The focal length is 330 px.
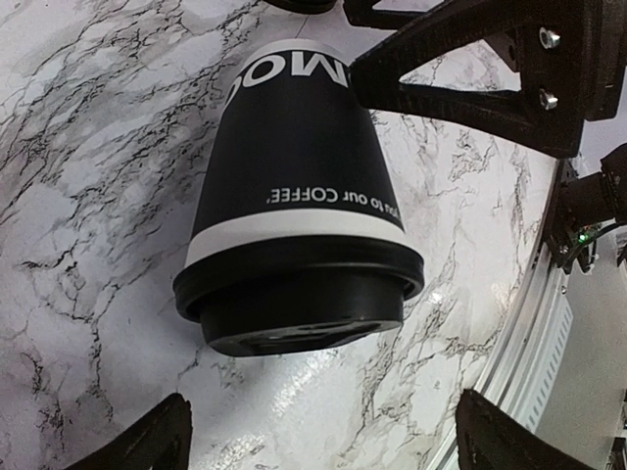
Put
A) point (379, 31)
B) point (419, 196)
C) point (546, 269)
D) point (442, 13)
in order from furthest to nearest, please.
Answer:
1. point (546, 269)
2. point (379, 31)
3. point (419, 196)
4. point (442, 13)

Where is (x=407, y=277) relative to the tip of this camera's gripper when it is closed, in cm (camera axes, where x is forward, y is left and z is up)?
(0.3, -2.5, 4.2)

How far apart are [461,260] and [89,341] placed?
0.236m

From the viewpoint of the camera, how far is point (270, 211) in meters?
0.087

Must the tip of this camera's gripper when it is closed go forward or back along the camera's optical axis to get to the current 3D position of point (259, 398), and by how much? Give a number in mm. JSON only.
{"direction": "forward", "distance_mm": 53}

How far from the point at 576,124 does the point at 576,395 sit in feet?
1.284

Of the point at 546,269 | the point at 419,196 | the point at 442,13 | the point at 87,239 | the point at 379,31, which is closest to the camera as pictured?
the point at 442,13

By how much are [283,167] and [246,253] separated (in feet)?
0.092

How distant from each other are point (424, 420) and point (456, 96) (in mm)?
188

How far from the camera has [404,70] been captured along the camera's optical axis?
8.9cm

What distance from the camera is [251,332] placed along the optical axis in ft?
0.271

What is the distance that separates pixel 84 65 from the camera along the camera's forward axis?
13.8cm

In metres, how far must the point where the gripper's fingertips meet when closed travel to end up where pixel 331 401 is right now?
0.076

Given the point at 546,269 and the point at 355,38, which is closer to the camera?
the point at 355,38

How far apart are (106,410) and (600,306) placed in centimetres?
58.0

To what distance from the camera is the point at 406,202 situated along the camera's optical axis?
0.706 feet

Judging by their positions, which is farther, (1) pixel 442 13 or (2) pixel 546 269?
(2) pixel 546 269

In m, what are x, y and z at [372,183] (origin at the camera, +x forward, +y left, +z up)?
(0.101, -0.017, 0.018)

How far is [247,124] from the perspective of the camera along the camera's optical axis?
0.105 metres

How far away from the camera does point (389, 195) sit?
0.350 feet

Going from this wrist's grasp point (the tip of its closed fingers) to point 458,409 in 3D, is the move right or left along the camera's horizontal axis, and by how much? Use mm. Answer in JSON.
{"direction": "right", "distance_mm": 44}

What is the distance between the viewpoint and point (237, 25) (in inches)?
7.41

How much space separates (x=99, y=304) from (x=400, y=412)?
174 millimetres

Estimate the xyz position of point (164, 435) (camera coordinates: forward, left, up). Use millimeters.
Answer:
(75, 44, -54)

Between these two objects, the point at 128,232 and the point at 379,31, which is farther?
the point at 379,31

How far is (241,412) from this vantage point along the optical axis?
0.462 feet

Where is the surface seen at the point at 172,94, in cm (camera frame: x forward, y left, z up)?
(15.9, 8.1, 8.2)
